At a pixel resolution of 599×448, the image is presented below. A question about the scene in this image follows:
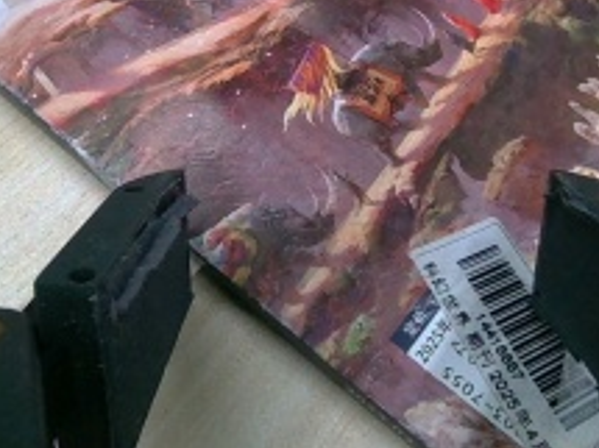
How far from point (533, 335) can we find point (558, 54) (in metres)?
0.067

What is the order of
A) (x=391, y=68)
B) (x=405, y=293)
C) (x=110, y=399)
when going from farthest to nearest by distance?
(x=391, y=68) → (x=405, y=293) → (x=110, y=399)

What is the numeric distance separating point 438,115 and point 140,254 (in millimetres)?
64

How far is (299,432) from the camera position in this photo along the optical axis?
9.9 centimetres

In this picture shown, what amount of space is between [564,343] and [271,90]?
6.5 cm

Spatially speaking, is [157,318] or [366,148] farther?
[366,148]

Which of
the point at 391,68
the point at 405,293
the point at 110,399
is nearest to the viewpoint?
the point at 110,399

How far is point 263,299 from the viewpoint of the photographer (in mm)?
106

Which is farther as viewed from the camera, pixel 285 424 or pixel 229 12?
pixel 229 12

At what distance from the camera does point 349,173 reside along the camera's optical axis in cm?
10.3

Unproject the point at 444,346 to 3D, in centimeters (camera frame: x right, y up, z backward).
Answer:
(2.5, -2.1, -10.3)

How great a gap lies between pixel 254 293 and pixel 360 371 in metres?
0.022

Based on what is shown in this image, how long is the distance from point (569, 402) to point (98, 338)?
0.248 ft

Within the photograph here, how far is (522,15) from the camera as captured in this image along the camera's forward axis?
133mm

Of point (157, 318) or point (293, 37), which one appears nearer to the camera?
point (157, 318)

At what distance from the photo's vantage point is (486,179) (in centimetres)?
10.5

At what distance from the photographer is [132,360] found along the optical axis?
7.1cm

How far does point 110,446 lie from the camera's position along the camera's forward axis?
68mm

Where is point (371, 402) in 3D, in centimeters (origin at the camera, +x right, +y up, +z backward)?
(1.2, -2.9, -10.1)

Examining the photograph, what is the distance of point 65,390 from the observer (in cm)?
6.7

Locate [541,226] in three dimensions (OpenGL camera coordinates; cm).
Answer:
(3.8, 0.0, -9.3)

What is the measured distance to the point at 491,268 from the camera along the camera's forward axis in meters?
0.097

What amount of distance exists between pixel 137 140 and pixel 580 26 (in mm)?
101
